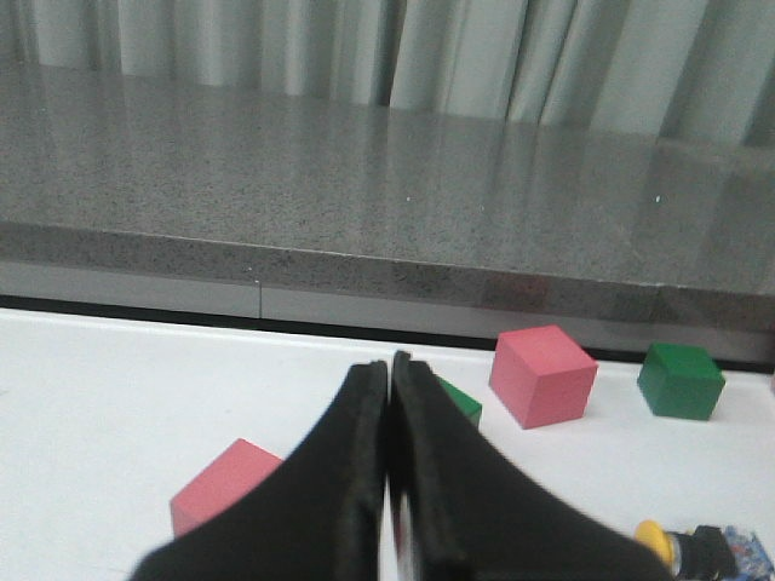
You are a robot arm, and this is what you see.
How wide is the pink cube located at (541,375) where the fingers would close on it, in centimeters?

9.5 cm

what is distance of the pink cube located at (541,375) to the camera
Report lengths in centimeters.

47.7 cm

